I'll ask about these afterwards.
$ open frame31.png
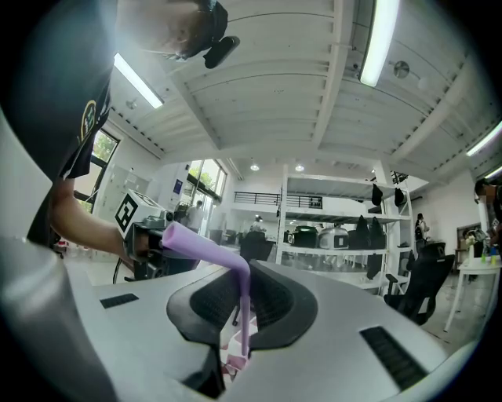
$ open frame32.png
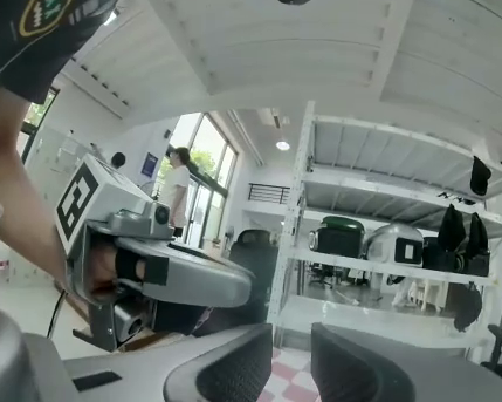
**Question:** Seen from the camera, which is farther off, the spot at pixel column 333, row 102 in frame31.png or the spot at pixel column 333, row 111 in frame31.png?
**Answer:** The farther one is the spot at pixel column 333, row 111 in frame31.png.

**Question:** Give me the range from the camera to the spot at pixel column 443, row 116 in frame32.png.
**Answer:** It's about 1.17 m away.

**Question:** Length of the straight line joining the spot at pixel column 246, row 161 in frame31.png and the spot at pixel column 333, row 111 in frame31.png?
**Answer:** About 5.20 m, straight-line.

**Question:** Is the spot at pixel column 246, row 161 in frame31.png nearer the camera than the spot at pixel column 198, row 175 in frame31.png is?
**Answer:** No.

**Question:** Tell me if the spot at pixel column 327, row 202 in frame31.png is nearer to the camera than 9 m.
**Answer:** Yes.

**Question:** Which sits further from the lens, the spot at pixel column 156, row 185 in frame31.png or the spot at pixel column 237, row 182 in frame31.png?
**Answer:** The spot at pixel column 237, row 182 in frame31.png is deeper.

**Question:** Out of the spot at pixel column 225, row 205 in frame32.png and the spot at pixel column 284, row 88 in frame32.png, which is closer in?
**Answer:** The spot at pixel column 284, row 88 in frame32.png is closer.

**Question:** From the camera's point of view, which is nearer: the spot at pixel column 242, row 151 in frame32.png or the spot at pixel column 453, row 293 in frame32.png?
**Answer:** Looks like the spot at pixel column 453, row 293 in frame32.png.

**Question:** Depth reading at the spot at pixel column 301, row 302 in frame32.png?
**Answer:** 1.11 m or so.

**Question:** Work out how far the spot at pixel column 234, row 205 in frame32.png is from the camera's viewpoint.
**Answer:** Maybe 6.39 m.

